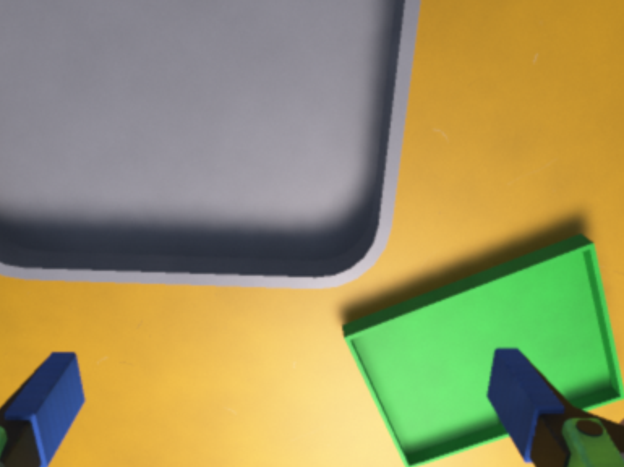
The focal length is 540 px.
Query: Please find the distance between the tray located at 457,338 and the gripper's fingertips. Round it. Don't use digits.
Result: Fifteen centimetres
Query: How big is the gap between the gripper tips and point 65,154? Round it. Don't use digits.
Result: Fourteen centimetres
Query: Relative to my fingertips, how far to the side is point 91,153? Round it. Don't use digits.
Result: Left by eight centimetres
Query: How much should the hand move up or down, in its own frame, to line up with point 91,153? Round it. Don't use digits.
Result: Up by three centimetres
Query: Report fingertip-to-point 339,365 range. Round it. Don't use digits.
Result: Fourteen centimetres
